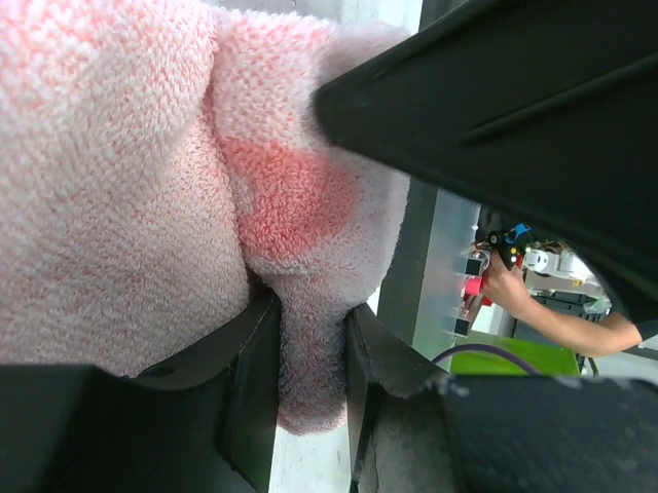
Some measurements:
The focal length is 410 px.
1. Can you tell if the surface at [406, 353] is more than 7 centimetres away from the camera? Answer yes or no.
yes
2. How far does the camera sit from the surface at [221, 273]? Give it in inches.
around 4.6 inches
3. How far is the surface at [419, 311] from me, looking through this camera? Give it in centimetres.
around 44.0 centimetres
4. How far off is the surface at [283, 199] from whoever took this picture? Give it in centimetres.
around 11.0 centimetres
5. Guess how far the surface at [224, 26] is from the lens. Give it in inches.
around 3.8 inches
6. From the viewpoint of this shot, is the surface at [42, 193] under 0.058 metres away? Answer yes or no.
no
